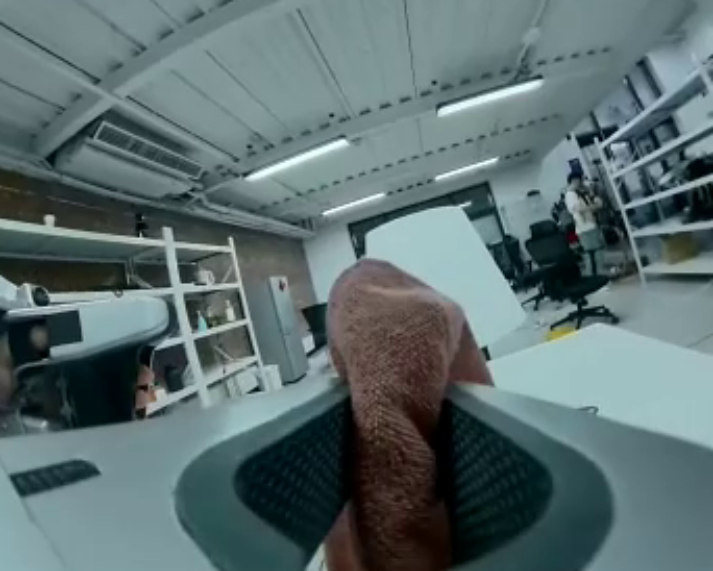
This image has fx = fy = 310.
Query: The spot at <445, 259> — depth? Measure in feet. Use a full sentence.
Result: The z-distance from the camera to the spot at <445, 259> is 1.2 feet.
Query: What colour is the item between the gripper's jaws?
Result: It is reddish-brown.
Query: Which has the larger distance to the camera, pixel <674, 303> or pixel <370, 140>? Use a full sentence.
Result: Of pixel <674, 303> and pixel <370, 140>, the one with the larger depth is pixel <370, 140>.
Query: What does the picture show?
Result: A robot gripper holds a piece of fabric in a workshop-like room with white shelves, white tables, office chairs and ceiling lights.
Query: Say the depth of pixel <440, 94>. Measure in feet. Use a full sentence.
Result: In this image, the depth of pixel <440, 94> is roughly 9.8 feet.
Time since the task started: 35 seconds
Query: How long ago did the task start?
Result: 35 seconds ago
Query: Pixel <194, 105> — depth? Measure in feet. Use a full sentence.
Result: From the lens, pixel <194, 105> is about 7.8 feet away.
